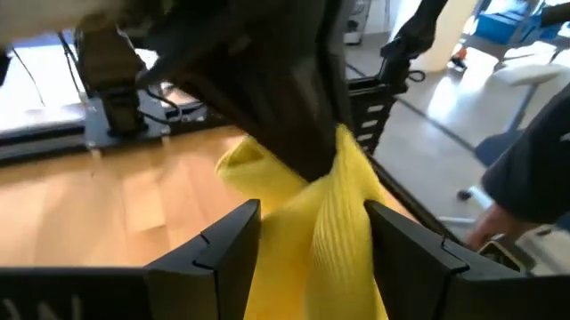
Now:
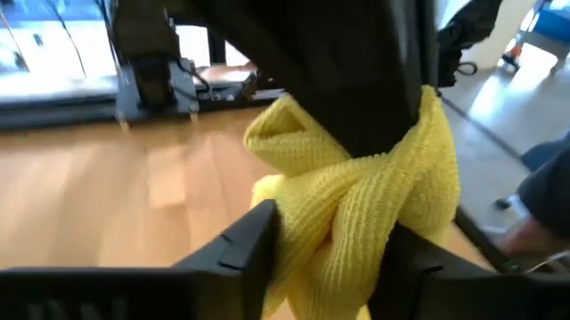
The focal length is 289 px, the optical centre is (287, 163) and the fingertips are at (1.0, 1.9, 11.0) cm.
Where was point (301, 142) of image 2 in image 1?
[263, 169]
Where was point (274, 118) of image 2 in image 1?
[238, 152]
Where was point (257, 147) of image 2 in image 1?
[226, 174]
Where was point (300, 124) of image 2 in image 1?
[260, 155]
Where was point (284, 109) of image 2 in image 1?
[246, 145]
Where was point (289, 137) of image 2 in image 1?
[252, 165]
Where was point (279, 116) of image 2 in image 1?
[242, 150]
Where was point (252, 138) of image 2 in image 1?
[221, 168]
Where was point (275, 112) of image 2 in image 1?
[239, 148]
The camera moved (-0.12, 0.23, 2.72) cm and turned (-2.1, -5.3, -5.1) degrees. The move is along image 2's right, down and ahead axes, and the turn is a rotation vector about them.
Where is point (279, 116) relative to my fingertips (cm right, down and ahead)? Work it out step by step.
Match in image 1: (242, 150)
Lens distortion: small, but the parallax is too slight for a reliable depth
Depth by eye ≈ 9.4 cm
Right of the camera = (x − centre x) × depth / focal length = (279 − 287) × 9.4 / 289 = -0.3 cm
Down from the camera = (y − centre y) × depth / focal length = (116 − 163) × 9.4 / 289 = -1.5 cm
From the fingertips = (right, down, depth) − fingertips = (-0.3, -1.5, 9.4) − (1.0, 1.9, 11.0) = (-1.3, -3.4, -1.6) cm
Between the fingers? no
